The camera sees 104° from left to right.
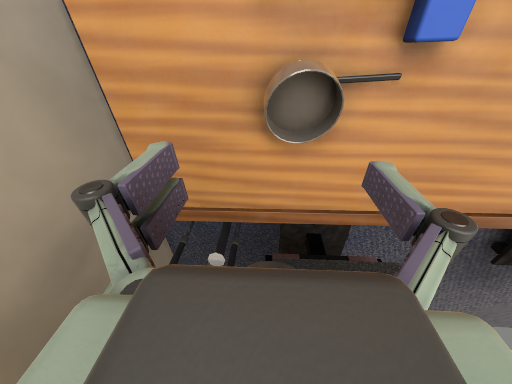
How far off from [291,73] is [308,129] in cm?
9.6

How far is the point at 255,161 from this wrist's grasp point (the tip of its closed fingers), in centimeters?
20.5

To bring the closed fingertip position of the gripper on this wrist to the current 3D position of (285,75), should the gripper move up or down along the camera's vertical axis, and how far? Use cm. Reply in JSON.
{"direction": "up", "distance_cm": 11.4}

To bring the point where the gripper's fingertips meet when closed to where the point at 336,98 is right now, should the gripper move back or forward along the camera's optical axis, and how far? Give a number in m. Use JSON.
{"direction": "forward", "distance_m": 0.123}

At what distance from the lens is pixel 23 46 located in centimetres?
67.5

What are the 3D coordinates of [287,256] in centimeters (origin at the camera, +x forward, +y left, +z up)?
(106.3, -16.8, -34.5)

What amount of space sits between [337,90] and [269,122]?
91 mm

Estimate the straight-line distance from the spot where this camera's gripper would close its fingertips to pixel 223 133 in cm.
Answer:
20.2

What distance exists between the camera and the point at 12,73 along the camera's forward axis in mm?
647

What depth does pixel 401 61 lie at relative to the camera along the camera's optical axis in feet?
0.791

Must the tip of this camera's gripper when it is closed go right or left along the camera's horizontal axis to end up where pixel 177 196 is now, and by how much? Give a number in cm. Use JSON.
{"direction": "left", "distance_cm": 6.1}

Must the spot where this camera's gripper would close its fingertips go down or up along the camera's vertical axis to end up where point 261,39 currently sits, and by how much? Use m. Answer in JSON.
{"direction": "up", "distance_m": 0.169}

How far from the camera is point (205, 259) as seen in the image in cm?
176.6

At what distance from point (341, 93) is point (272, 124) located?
0.092m

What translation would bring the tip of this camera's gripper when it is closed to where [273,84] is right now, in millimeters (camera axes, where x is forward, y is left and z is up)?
(96, -11, 110)

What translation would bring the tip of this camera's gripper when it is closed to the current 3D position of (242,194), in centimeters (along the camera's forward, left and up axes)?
(24.4, 3.5, -1.7)

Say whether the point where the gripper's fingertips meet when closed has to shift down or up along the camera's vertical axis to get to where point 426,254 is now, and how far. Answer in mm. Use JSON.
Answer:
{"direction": "down", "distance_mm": 34}

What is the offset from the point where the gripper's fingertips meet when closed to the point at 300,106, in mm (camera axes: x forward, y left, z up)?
(134, -50, 101)

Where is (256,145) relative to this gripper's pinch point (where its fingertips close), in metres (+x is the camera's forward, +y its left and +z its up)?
(0.184, 0.009, 0.061)

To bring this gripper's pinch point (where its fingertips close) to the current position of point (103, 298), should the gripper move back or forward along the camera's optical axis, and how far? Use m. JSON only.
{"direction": "back", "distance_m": 0.089}
